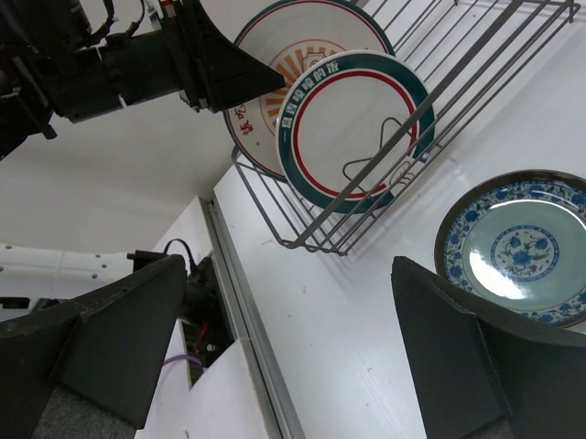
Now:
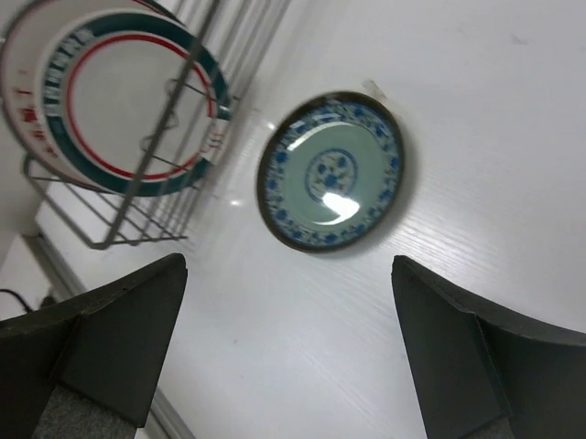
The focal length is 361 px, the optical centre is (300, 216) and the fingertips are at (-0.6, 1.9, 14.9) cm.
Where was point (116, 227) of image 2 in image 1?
[303, 230]
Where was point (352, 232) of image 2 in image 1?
[534, 318]
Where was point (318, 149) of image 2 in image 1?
[516, 221]
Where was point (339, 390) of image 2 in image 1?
out of view
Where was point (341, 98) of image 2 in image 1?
[569, 181]
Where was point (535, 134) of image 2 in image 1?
out of view
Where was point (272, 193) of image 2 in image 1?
[452, 247]
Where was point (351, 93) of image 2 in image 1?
[582, 181]
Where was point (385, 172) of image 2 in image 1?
out of view
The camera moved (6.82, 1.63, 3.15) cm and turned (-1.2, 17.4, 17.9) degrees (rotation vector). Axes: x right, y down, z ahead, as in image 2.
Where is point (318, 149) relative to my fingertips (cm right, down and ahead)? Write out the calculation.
In image 1: (516, 221)
Lens distortion: small
Corrected for the turn = (516, 221) rotated by (1.2, -17.4, -17.9) degrees = (380, 170)
Parallax in x = 380 − 318 = 62 px
Pixels from centre = 380 − 300 = 80 px
Depth = (focal length × move right − pixels from centre × move ahead) ÷ parallax = (361 × 6.82 − 80 × 3.15) ÷ 62 = (2462.02 − 252) ÷ 62 = 2210.02 ÷ 62 = 35.6 cm
Right of the camera = (x − centre x) × depth ÷ focal length = (318 − 300) × 35.6 ÷ 361 = 1.8 cm
Down from the camera = (y − centre y) × depth ÷ focal length = (149 − 216) × 35.6 ÷ 361 = -6.6 cm
Offset = (right, down, depth) − fingertips = (1.8, -6.6, 35.6) − (-0.6, 1.9, 14.9) = (2.4, -8.5, 20.7) cm
Would the fingertips close on that exact spot? no
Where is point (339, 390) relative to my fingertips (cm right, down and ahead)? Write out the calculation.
In image 1: out of view, so can't triangulate
Depth ≈ 29.2 cm
Right of the camera = (x − centre x) × depth ÷ focal length = (339 − 300) × 29.2 ÷ 361 = 3.2 cm
Down from the camera = (y − centre y) × depth ÷ focal length = (390 − 216) × 29.2 ÷ 361 = 14.1 cm
Offset = (right, down, depth) − fingertips = (3.2, 14.1, 29.2) − (-0.6, 1.9, 14.9) = (3.8, 12.2, 14.3) cm
Would the fingertips close on that exact spot? no
